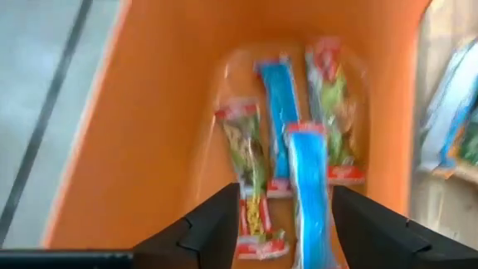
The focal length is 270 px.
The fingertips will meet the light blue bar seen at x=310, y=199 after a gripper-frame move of 1in right, 2in down and 3in forward.
